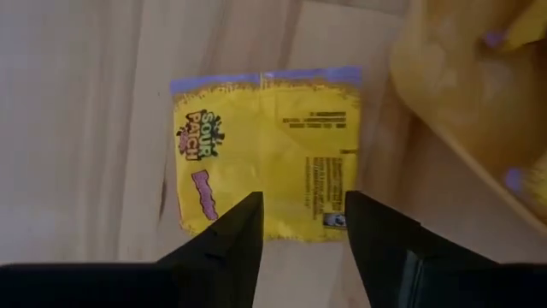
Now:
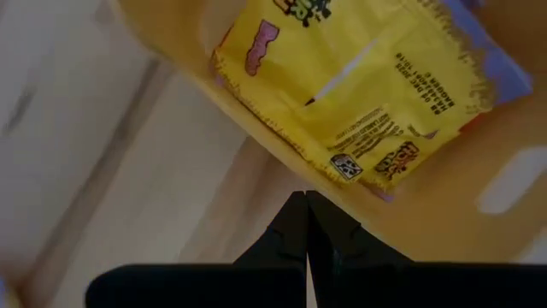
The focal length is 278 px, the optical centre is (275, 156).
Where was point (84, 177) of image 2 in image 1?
hidden
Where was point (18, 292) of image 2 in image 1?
out of view
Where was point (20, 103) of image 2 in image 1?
[162, 192]
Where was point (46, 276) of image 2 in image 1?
out of view
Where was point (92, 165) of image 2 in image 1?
hidden
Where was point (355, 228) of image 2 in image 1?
on the gripper
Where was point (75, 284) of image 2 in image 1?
out of view
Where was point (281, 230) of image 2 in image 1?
on the gripper
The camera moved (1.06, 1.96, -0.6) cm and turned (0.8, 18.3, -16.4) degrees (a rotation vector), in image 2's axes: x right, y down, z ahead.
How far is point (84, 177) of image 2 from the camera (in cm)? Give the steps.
Match in image 1: hidden, so can't triangulate
Estimated depth ≈ 12.5 cm
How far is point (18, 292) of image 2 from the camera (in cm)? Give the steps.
Match in image 1: out of view, so can't triangulate
Estimated depth ≈ 12.7 cm
